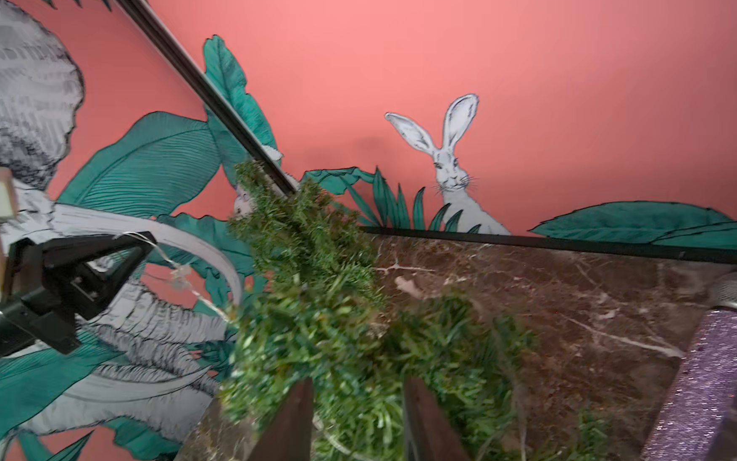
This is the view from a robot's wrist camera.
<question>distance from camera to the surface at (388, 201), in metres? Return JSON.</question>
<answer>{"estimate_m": 0.726}</answer>
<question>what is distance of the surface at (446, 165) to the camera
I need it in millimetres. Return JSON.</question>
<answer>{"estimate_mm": 557}</answer>
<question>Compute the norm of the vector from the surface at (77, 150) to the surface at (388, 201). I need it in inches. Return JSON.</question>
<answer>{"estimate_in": 26.3}</answer>
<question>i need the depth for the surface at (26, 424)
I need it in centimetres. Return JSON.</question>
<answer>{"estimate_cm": 50.2}</answer>
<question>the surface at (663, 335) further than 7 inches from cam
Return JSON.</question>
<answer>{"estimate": true}</answer>
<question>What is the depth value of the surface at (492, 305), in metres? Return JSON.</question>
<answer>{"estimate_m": 0.512}</answer>
